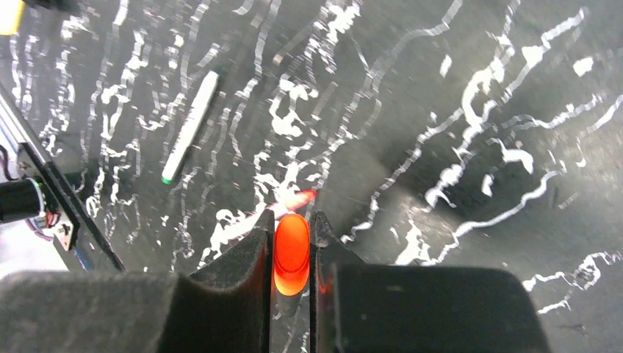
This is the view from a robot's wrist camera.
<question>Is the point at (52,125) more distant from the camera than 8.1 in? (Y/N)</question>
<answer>Y</answer>
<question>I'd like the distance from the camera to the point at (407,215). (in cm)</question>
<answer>20.1 cm</answer>
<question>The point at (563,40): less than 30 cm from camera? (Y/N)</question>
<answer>Y</answer>
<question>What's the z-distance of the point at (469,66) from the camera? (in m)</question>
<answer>0.167 m</answer>
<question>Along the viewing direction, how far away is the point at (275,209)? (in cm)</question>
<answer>25.8 cm</answer>
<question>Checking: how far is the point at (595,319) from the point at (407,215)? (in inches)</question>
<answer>4.1 in</answer>
